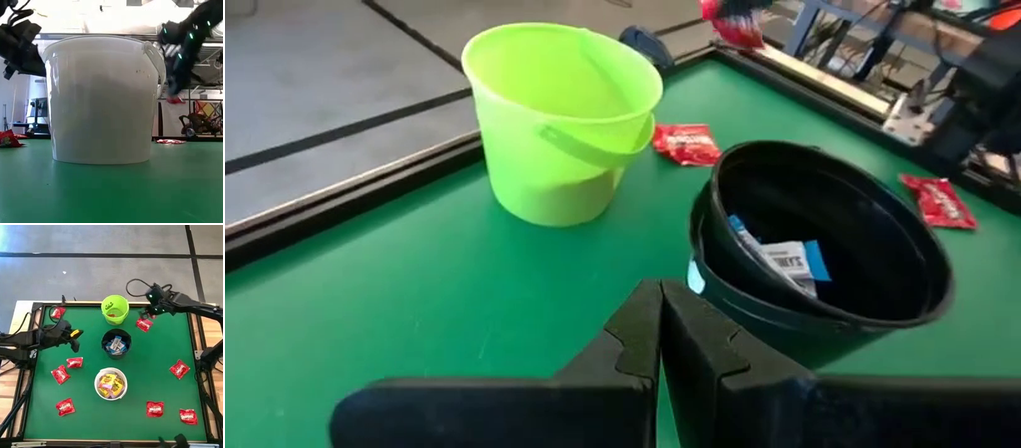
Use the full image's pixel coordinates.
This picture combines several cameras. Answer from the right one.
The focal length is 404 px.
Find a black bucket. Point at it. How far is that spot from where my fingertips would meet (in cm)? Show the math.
Where the fingertips would meet: at (663, 298), depth ≈ 11.0 cm
Black bucket: at (822, 248), depth ≈ 30.8 cm
Ahead = object depth − fingertip depth = 30.8 − 11.0 = 19.8 cm
Right of the fingertips ≈ 14.1 cm
Down from the fingertips ≈ -0.3 cm
Total distance = √(ahead² + right² + down²) = √(19.8² + 14.1² + (-0.3)²) = 24.3 cm
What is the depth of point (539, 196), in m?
0.314
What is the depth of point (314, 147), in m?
1.532
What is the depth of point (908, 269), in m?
0.251
